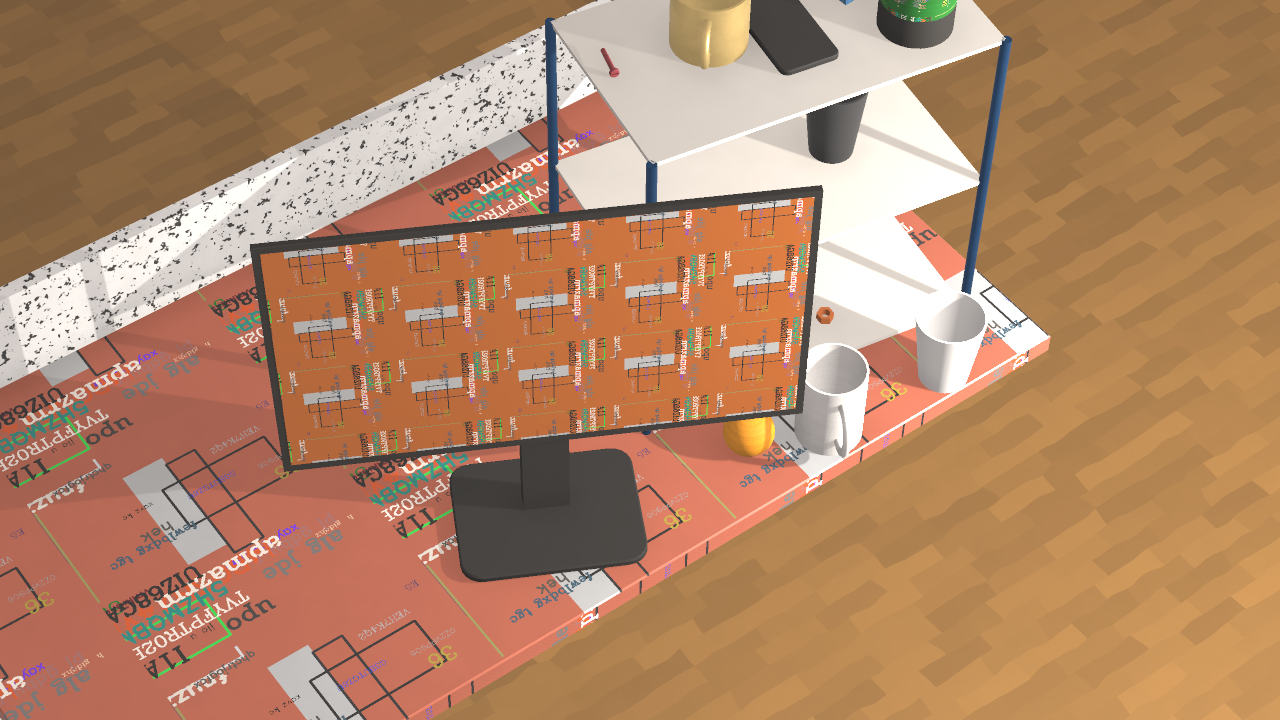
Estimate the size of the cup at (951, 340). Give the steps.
Physical size ≈ 12.5 cm
Endpoints: (951, 290), (951, 392)
Apparent size = 392 - 290 = 102 px
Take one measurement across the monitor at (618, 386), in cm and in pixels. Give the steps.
Physical size ≈ 59.4 cm
Endpoints: (276, 422), (806, 367)
Apparent size = sqrt((806 - 276)^2 + (422 - 367)^2) = 533 px
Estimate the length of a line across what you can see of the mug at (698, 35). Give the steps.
Physical size ≈ 8.8 cm
Endpoints: (669, 35), (748, 35)
Apparent size = 748 - 669 = 79 px
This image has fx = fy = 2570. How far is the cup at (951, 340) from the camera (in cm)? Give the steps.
Distance from the camera = focal length * physical size / apparent size = 2570 * 12.5 / 102 = 315.0 cm
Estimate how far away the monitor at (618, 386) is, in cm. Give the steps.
Distance from the camera = focal length * physical size / apparent size = 2570 * 59.4 / 533 = 286.4 cm
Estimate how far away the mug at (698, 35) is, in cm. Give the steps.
Distance from the camera = focal length * physical size / apparent size = 2570 * 8.8 / 79 = 286.3 cm
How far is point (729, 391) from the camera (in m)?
2.908
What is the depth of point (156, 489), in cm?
306.0
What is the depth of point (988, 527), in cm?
416.0
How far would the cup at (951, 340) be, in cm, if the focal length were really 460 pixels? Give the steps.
Distance from the camera = focal length * physical size / apparent size = 460 * 12.5 / 102 = 56.4 cm
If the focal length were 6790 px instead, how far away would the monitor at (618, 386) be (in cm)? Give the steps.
Distance from the camera = focal length * physical size / apparent size = 6790 * 59.4 / 533 = 756.7 cm
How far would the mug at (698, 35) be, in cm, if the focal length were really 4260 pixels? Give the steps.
Distance from the camera = focal length * physical size / apparent size = 4260 * 8.8 / 79 = 474.5 cm
